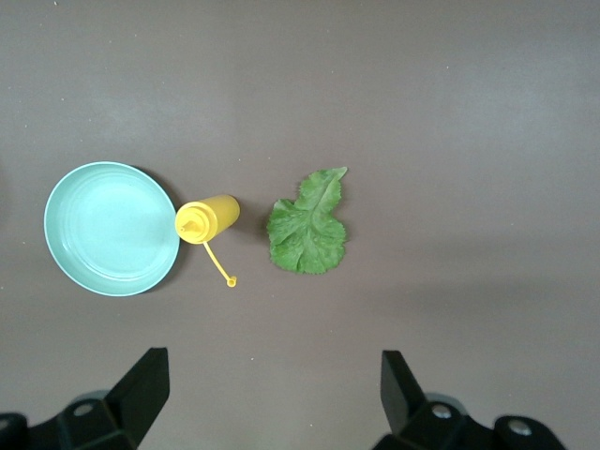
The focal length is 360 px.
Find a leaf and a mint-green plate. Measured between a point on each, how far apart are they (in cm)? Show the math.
Leaf: pixel (307, 238), depth: about 53.6 cm
Mint-green plate: pixel (109, 217), depth: about 53.8 cm
Gap in the image plane: about 29.6 cm
Depth gap = 53.8 - 53.6 = 0.2 cm
Total distance = sqrt(gap in the image plane^2 + depth gap^2) = sqrt(29.6^2 + 0.2^2) = 29.6 cm
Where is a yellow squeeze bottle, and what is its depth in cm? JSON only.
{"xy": [202, 219], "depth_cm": 38.7}
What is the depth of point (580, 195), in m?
0.52
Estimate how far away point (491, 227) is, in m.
0.53
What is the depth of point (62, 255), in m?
0.54
